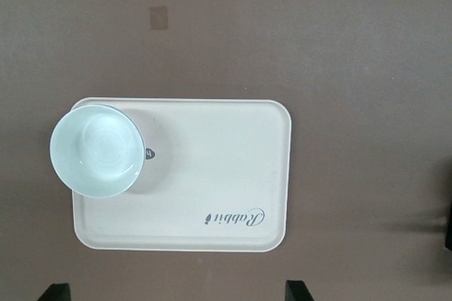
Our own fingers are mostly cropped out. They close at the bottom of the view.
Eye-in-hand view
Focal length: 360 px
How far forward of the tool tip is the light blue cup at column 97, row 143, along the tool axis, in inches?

Something like 13.3in.

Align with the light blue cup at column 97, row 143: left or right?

For the light blue cup at column 97, row 143, it's left.

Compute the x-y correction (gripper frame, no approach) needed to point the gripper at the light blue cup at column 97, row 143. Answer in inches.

You'd move 5.3in to the left and 1.7in up.

